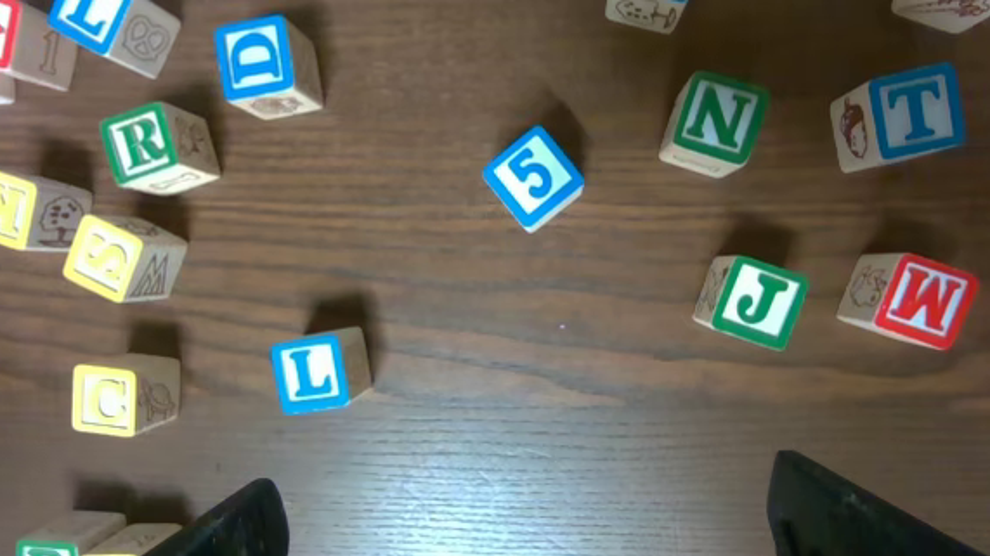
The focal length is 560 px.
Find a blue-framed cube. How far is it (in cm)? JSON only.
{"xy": [533, 175], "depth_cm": 21.9}
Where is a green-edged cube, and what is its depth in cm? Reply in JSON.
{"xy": [158, 144], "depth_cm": 23.2}
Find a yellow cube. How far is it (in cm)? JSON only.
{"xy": [123, 262], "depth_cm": 23.8}
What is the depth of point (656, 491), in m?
0.255
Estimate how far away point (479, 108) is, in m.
0.249
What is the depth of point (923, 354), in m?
0.240
